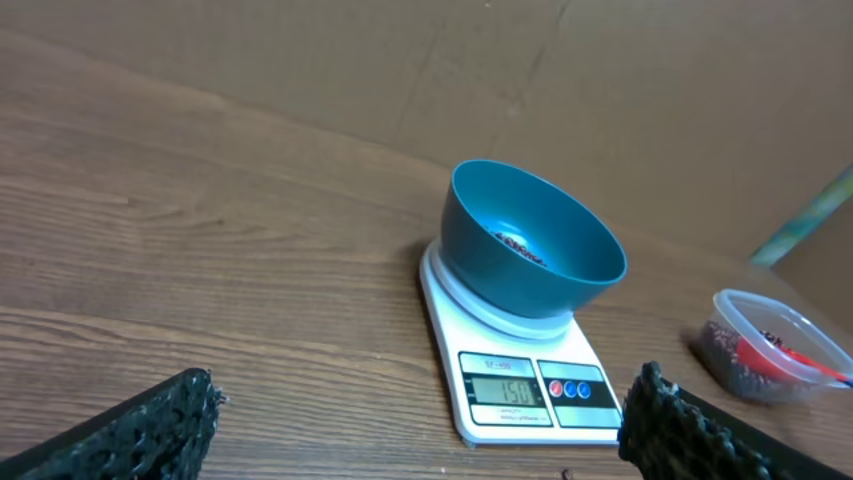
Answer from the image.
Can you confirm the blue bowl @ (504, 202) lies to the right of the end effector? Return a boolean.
true

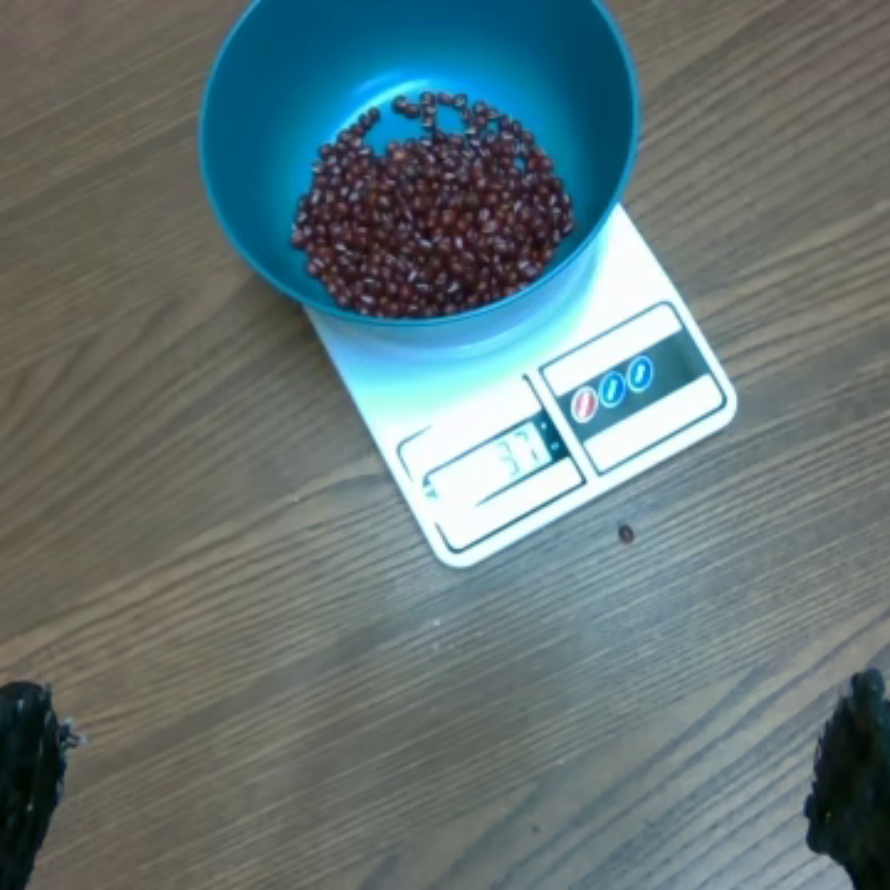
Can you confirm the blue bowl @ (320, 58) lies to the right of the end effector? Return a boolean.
false

